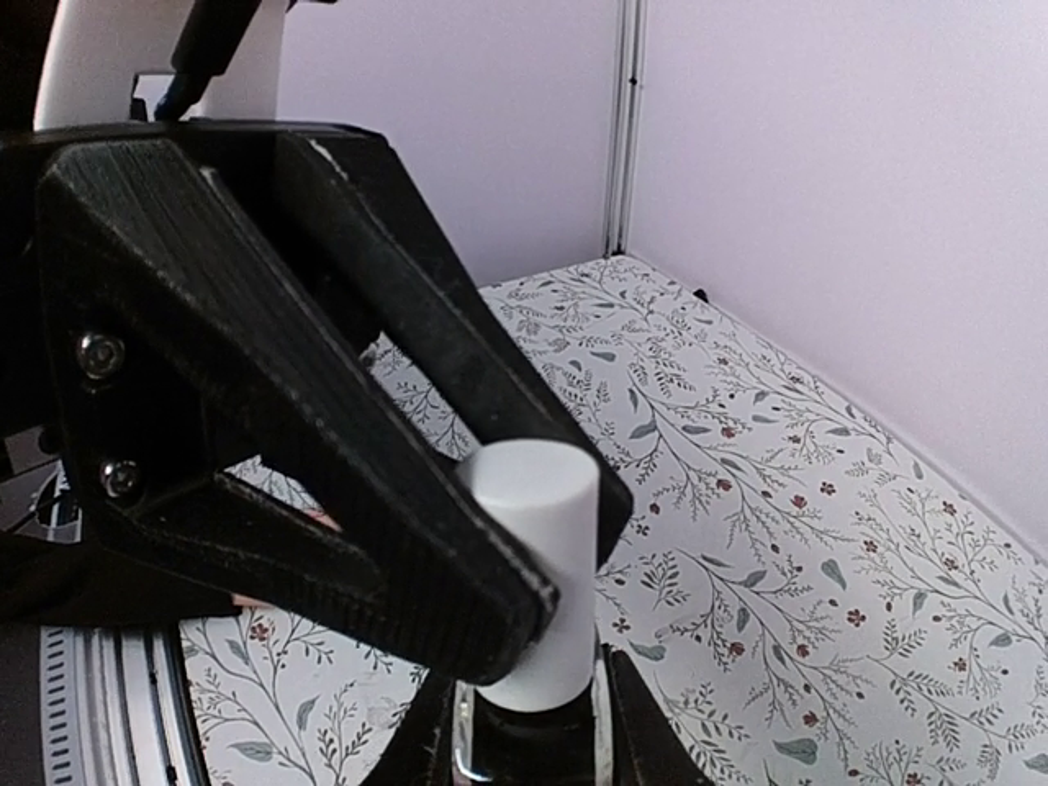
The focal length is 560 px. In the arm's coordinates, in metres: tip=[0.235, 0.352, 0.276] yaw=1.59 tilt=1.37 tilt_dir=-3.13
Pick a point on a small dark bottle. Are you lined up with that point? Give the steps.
Small dark bottle: pixel (521, 752)
Spot straight below the gripper: (532, 675)
Gap right in the picture ≈ -0.001 m
Gap up in the picture ≈ -0.021 m
Picture right, in the arm's axes = (cos(yaw), sin(yaw)) = (cos(1.59), sin(1.59)) = (-0.019, 1.000)
Picture up, in the arm's axes = (-sin(yaw), cos(yaw)) = (-1.000, -0.019)
Move = gap right * picture right + gap up * picture up = -0.001 * (-0.019, 1.000) + (-0.021) * (-1.000, -0.019) = (0.021, -0.001) m
Target = tip + move = (0.235, 0.352) + (0.021, -0.001) = (0.256, 0.351) m
Length of the move = sqrt(0.021^2 + (-0.001)^2) = 0.021 m
Lined up (within 0.02 m)? 0.021 >= 0.02, so no
